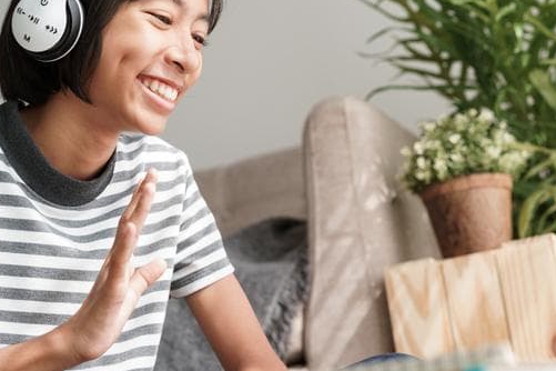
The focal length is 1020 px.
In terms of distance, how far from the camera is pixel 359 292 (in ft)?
6.00

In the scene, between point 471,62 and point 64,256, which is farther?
point 471,62

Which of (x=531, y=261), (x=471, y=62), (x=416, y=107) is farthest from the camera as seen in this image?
(x=416, y=107)

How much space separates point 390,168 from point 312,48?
873 mm

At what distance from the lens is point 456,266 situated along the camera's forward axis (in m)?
1.73

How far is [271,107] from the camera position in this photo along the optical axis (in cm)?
284

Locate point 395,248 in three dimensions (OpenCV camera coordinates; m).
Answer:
(0.22, 0.12, 1.92)

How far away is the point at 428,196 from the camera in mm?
1852

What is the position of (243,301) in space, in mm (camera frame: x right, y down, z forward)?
(-41, 139, 1224)

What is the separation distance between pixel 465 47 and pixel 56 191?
1180 millimetres

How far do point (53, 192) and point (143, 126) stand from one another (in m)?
0.12

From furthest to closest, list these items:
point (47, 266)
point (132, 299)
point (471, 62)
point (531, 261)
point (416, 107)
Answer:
point (416, 107) → point (471, 62) → point (531, 261) → point (47, 266) → point (132, 299)

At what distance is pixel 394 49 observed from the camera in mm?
2605

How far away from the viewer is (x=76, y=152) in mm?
1134

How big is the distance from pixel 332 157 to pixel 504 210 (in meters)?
0.33

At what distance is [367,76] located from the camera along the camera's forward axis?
266 cm

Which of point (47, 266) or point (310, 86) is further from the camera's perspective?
point (310, 86)

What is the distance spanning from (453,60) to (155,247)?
107 cm

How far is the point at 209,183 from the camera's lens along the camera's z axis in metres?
2.57

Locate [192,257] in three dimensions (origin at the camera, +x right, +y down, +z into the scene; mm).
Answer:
(-104, 87, 1239)

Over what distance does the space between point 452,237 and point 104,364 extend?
86cm

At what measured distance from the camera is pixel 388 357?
2.74 ft

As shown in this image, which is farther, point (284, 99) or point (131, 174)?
point (284, 99)
